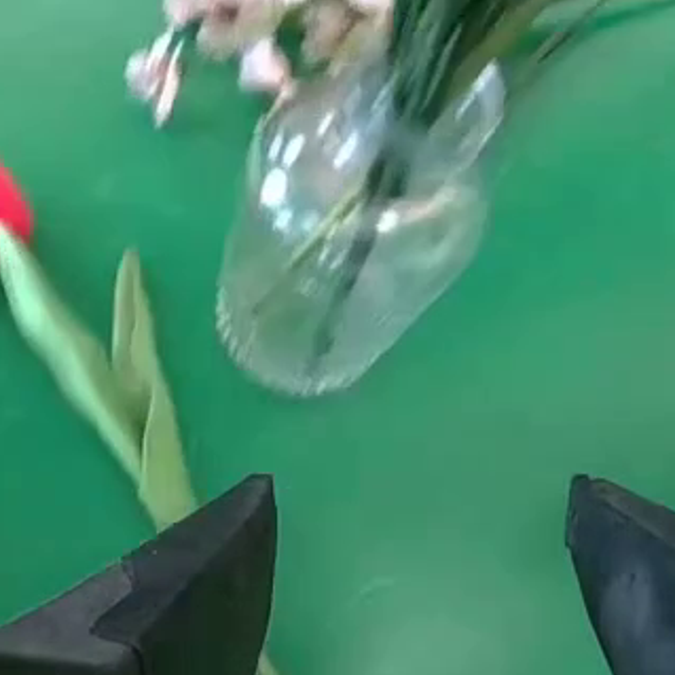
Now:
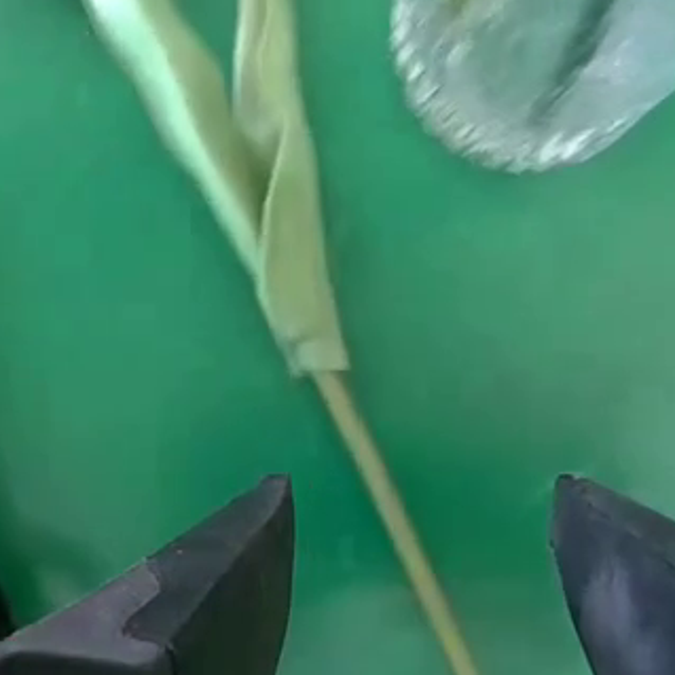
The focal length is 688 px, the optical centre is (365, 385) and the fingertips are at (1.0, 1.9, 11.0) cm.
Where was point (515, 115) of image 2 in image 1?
[296, 366]
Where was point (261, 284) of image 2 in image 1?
[142, 485]
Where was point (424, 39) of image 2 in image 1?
[237, 327]
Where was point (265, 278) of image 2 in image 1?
[145, 479]
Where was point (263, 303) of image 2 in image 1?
[143, 497]
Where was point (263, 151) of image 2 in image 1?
[138, 401]
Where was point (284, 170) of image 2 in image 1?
[155, 410]
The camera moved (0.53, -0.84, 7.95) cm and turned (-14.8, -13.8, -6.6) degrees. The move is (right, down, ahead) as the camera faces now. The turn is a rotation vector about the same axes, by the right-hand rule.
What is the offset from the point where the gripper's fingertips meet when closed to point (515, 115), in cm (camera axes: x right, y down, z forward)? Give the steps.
Match in image 1: (296, 366)
Lens distortion: small
With the camera's turn undone = (296, 366) rotated by (14.8, 13.8, 6.6) degrees = (477, 183)
Disparity in y = 183 - 115 = 68 px
Pixels from centre = 183 - 385 = -202 px
Depth = (focal length × move down - pixels from centre × move ahead) / disparity = (688 × (-0.84) - (-202) × 7.95) / 68 = (-577.92 - (-1605.9)) / 68 = 1027.98 / 68 = 15.1 cm
Right of the camera = (x - centre x) × depth / focal length = (515 - 365) × 15.1 / 688 = 3.3 cm
Down from the camera = (y - centre y) × depth / focal length = (115 - 385) × 15.1 / 688 = -5.9 cm
Offset = (right, down, depth) - fingertips = (3.3, -5.9, 15.1) - (1.0, 1.9, 11.0) = (2.3, -7.8, 4.1) cm
If I closed now, would that point be between the fingertips? no
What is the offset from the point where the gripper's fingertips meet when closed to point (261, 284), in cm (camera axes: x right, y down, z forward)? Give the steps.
Match in image 1: (142, 485)
Lens distortion: small
With the camera's turn undone = (142, 485) rotated by (14.8, 13.8, 6.6) degrees = (316, 290)
Disparity in x = 316 - 261 = 55 px
Pixels from centre = 316 - 365 = -49 px
Depth = (focal length × move right - pixels from centre × move ahead) / disparity = (688 × 0.53 - (-49) × 7.95) / 55 = (364.64 - (-389.55)) / 55 = 754.19 / 55 = 13.7 cm
Right of the camera = (x - centre x) × depth / focal length = (261 - 365) × 13.7 / 688 = -2.1 cm
Down from the camera = (y - centre y) × depth / focal length = (284 - 385) × 13.7 / 688 = -2.0 cm
Offset = (right, down, depth) - fingertips = (-2.1, -2.0, 13.7) - (1.0, 1.9, 11.0) = (-3.1, -3.9, 2.7) cm
If I closed now, would that point be between the fingertips? no
